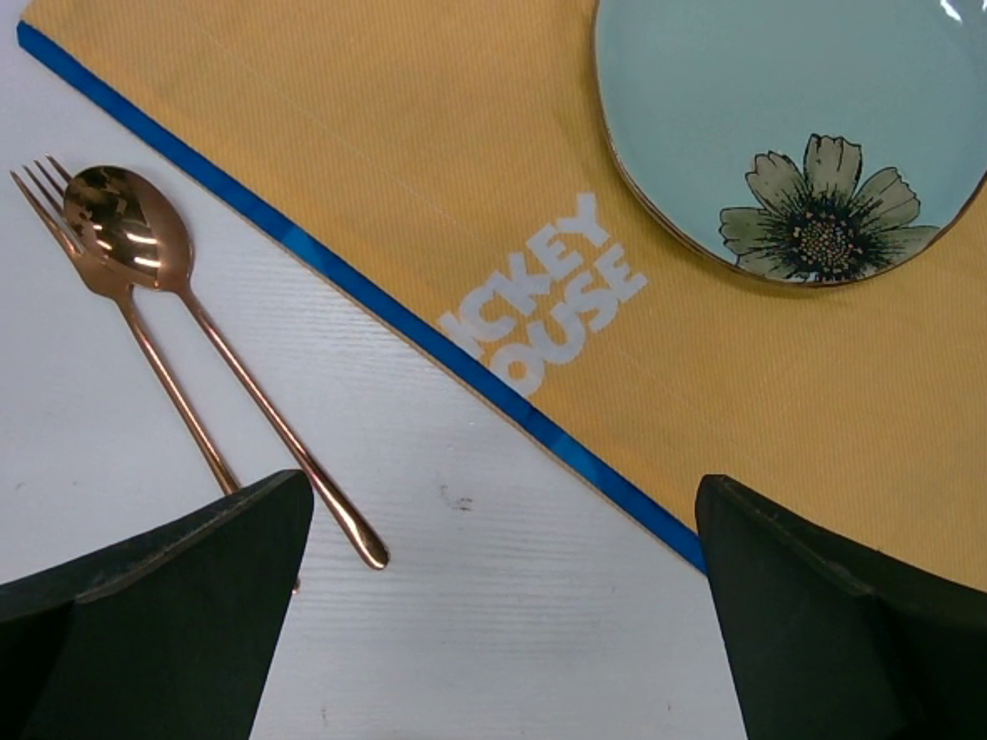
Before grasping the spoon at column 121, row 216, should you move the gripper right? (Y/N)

N

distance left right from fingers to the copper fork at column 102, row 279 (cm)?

18.1 centimeters to the left, more or less.

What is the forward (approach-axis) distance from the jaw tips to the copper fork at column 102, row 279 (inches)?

Roughly 5.6 inches.

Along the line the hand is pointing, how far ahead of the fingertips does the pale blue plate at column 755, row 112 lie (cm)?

I'd say 21.9 centimeters.

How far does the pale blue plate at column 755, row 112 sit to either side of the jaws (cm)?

Roughly 11.1 centimeters to the right for the pale blue plate at column 755, row 112.

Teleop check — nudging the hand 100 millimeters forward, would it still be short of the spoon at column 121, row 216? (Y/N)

Y

